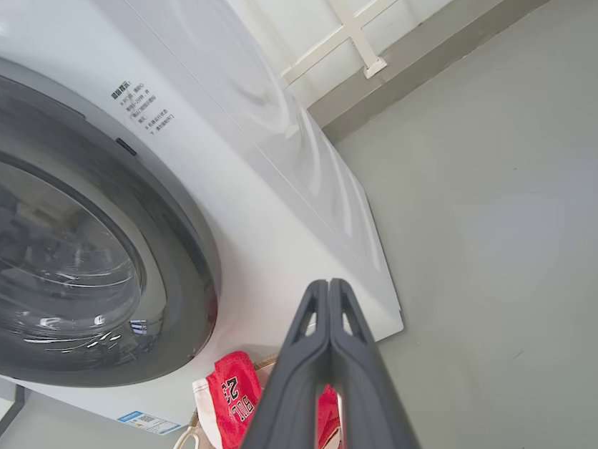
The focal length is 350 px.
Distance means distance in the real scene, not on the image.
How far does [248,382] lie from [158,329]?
135mm

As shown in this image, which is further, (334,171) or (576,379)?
(334,171)

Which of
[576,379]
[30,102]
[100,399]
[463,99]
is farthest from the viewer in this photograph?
[463,99]

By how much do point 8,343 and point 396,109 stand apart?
0.92 metres

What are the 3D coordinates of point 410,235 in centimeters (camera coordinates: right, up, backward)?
(20.4, -2.0, -63.4)

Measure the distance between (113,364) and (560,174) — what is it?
707 millimetres

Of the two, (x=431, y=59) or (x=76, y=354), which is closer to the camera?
(x=76, y=354)

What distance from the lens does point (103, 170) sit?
0.960ft

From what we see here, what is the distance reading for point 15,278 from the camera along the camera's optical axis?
45.6 cm

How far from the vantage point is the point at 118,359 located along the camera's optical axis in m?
0.47

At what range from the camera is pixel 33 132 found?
0.898 ft

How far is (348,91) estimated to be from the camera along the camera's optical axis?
1.01m

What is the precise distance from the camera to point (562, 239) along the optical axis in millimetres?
453

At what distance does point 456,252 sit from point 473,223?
6.0cm

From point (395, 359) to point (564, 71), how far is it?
630mm

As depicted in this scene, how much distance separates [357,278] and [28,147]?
0.35 metres

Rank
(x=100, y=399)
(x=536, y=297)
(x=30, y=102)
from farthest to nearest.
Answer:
(x=100, y=399) > (x=536, y=297) > (x=30, y=102)

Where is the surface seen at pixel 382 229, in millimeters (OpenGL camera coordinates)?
(165, -10, -686)

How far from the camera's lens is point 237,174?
0.34m

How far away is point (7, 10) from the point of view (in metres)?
0.25

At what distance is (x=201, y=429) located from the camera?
1.650 ft

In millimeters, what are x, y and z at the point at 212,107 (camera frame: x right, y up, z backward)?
(-81, 110, -335)

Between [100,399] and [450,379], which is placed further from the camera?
[100,399]
